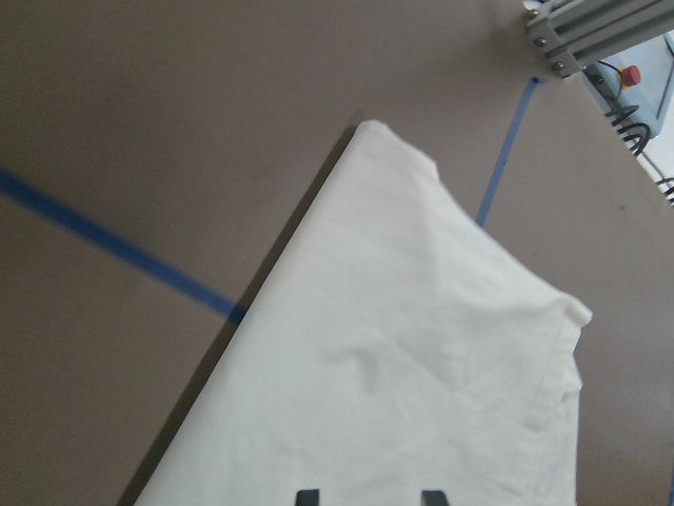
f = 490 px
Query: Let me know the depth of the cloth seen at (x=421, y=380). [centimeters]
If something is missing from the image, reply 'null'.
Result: 28.5
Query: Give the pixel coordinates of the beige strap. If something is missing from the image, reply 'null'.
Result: null
